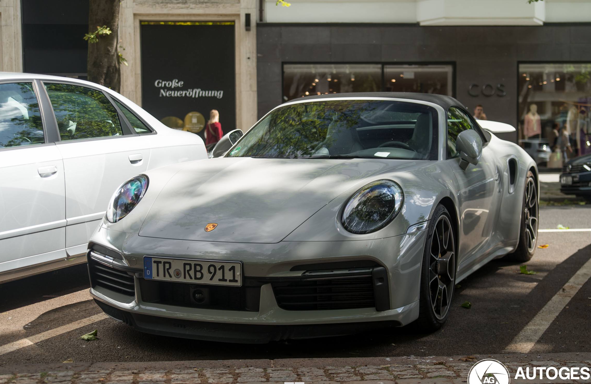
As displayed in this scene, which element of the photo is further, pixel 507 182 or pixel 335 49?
pixel 335 49

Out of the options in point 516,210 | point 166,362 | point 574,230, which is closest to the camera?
point 166,362

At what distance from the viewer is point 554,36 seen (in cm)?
1645

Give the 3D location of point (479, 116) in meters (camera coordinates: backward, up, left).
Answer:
(-14.85, 1.79, -4.34)

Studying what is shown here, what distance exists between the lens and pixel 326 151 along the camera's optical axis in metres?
4.08

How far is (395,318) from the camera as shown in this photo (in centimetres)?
316

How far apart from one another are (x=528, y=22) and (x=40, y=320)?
1509 cm

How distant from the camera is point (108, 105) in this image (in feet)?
16.5

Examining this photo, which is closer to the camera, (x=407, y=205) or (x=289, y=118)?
(x=407, y=205)

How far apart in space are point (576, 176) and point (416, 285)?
854 cm

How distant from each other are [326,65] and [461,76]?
353cm

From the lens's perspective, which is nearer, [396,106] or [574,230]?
[396,106]

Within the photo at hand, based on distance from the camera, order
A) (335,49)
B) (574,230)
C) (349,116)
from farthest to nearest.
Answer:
(335,49) → (574,230) → (349,116)

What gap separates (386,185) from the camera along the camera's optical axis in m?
3.39

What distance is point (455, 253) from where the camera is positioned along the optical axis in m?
3.90

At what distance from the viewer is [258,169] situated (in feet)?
12.7

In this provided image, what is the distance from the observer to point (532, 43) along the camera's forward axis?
16417mm

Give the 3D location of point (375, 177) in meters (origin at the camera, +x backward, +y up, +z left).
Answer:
(-3.49, 0.08, -0.44)

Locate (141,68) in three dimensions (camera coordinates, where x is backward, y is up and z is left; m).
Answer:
(-16.26, 3.20, 3.97)

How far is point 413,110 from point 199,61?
1279 cm

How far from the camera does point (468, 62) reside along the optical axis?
16.4 metres

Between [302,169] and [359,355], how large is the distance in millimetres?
1111

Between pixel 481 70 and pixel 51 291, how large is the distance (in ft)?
45.9
